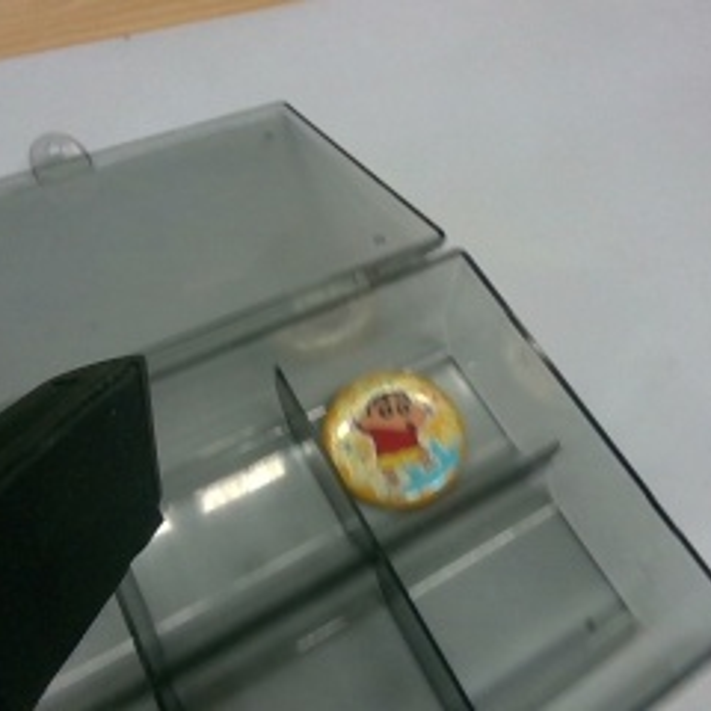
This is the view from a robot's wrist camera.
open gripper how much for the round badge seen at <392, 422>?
4.3 cm.
